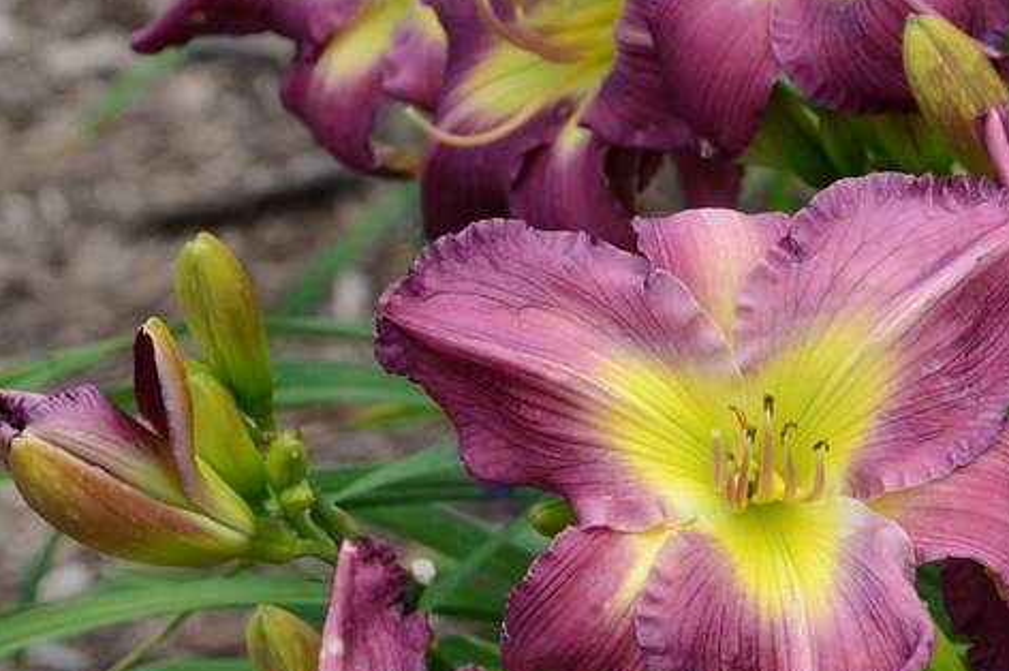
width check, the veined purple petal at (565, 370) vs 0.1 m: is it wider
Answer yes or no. No
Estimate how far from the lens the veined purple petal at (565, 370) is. About 0.574 m
